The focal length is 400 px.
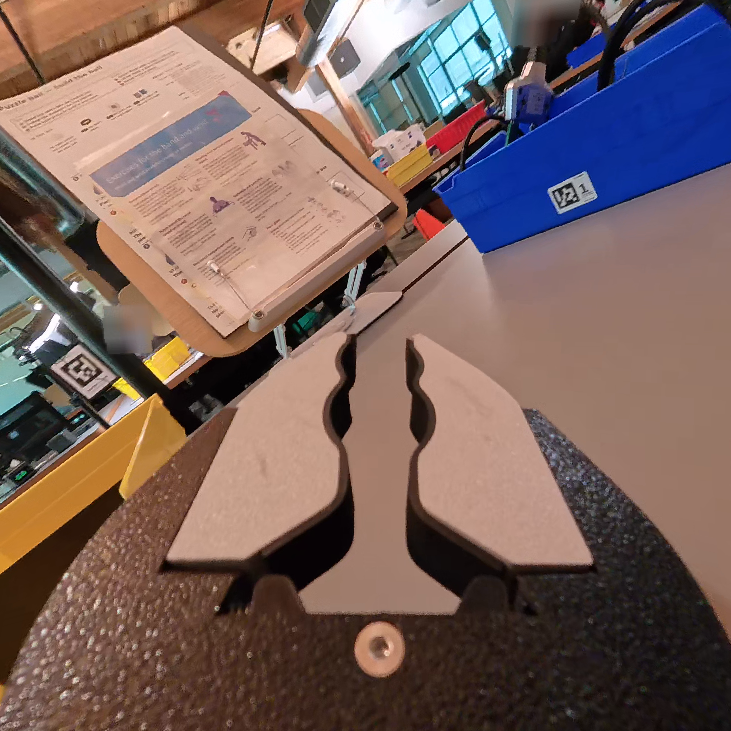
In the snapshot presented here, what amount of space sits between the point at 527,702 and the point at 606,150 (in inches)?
17.70

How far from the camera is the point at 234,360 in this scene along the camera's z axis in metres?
1.799

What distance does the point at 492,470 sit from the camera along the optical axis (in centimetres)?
7.6

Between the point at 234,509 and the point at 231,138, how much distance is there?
1.942ft

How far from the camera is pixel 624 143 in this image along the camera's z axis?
0.355 meters

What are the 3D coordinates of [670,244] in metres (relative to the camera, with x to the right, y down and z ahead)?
(0.220, -0.087, 0.281)

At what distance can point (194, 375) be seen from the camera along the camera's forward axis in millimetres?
1726

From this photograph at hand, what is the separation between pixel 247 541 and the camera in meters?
0.066

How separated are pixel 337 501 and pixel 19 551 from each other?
1.666ft

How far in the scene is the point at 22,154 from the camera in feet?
12.318

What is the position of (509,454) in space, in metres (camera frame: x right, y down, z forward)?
(0.029, 0.018, 0.080)

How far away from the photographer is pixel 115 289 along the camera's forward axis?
154.8cm

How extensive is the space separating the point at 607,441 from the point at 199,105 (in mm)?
630

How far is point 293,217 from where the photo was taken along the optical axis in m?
0.519

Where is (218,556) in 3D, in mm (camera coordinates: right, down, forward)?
(-23, 30, 64)

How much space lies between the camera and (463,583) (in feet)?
0.227

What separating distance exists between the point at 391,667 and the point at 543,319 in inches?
11.67

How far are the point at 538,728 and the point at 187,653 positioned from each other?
0.133ft
